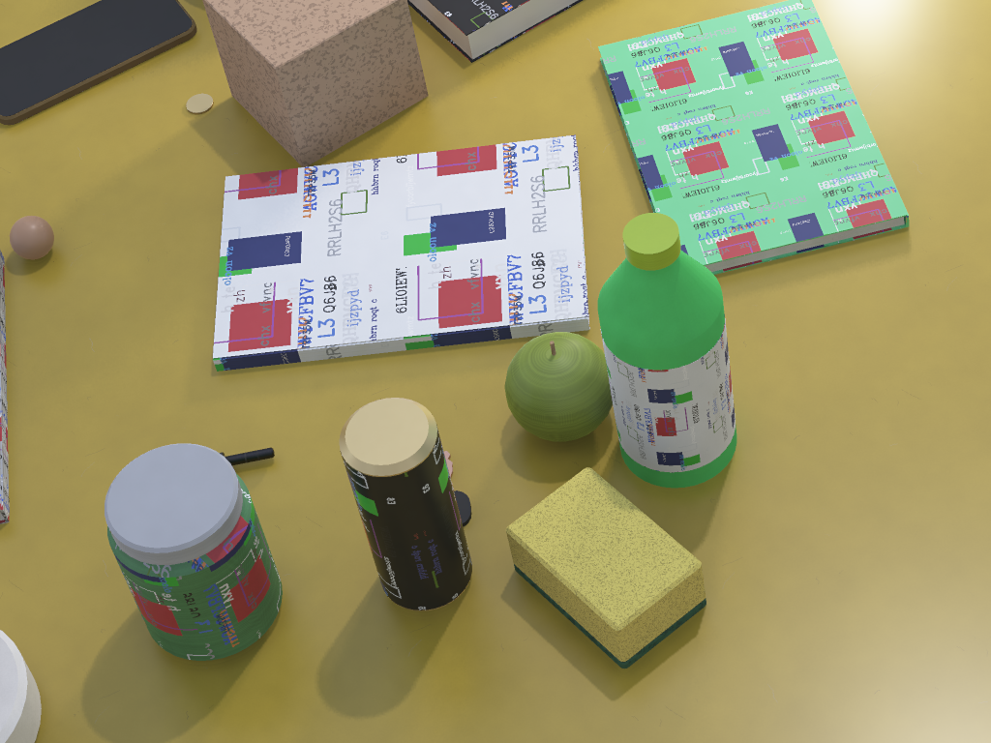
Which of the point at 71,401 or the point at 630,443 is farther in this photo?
the point at 71,401

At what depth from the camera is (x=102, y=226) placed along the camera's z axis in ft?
5.191

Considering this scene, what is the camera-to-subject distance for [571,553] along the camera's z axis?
4.284 feet

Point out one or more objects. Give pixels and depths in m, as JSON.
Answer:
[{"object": "book", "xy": [401, 254], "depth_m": 1.510}, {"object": "bottle", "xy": [667, 359], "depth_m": 1.288}]

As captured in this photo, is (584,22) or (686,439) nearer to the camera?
(686,439)

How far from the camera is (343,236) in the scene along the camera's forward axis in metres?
1.528

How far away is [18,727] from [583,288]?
1.426 feet

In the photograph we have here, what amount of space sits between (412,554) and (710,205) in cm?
34.0

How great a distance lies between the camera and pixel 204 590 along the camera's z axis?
128.8cm

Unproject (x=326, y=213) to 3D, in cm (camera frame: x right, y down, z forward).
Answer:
(-11.0, -10.3, 154.4)

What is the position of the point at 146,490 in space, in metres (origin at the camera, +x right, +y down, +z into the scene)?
(-0.190, 0.065, 1.290)

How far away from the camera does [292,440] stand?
1.439 m

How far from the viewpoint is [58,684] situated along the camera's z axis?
1.348m

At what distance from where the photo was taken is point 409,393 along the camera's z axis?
1450 mm

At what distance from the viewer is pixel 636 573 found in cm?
129.1

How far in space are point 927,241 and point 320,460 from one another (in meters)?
0.399

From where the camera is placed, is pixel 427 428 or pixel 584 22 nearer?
pixel 427 428

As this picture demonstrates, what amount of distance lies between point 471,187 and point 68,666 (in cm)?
41.2
